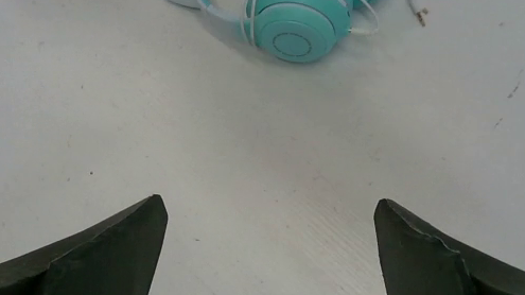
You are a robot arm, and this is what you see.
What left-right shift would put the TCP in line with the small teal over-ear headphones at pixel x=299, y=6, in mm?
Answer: 15 mm to the right
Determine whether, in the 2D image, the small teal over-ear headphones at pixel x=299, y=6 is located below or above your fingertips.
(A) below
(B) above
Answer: (B) above
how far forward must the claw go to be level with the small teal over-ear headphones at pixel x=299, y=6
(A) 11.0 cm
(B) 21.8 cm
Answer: (B) 21.8 cm
